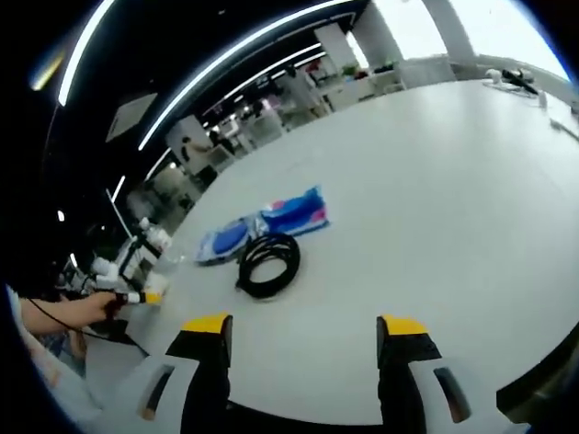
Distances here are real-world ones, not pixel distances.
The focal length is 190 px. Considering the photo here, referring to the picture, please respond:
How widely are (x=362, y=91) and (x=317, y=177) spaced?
3.13 metres

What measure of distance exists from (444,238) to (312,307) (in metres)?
0.18

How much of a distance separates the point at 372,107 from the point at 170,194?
5.03m

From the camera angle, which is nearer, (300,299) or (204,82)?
(300,299)

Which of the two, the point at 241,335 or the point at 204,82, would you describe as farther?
the point at 204,82

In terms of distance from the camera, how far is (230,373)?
0.18 meters

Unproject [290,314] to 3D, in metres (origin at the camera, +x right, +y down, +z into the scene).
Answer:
(0.001, 0.119, 0.215)

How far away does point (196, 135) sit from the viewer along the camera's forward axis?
4255mm

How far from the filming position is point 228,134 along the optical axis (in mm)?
3329

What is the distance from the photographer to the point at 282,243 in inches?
12.06

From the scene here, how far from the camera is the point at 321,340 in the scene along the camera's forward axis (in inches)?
6.71

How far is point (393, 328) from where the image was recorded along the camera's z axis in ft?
0.24

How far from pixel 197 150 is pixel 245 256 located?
334.6 centimetres

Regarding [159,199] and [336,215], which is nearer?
[336,215]

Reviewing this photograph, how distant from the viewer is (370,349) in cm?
13.7

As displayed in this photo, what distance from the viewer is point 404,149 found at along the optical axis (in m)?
0.35

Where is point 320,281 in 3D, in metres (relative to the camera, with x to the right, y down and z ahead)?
(0.038, 0.081, 0.231)
